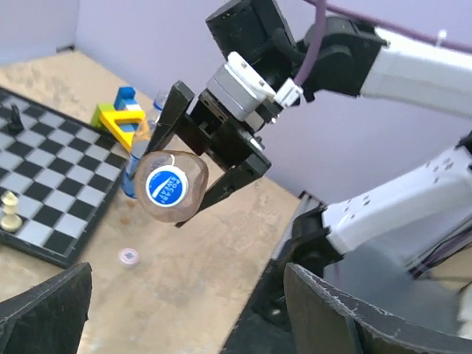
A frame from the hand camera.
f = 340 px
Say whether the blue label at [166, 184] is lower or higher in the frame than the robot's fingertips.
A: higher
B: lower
A
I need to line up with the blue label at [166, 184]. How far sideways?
left 1.9 centimeters
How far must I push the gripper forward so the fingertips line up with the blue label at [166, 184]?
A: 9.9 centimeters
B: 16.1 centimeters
A
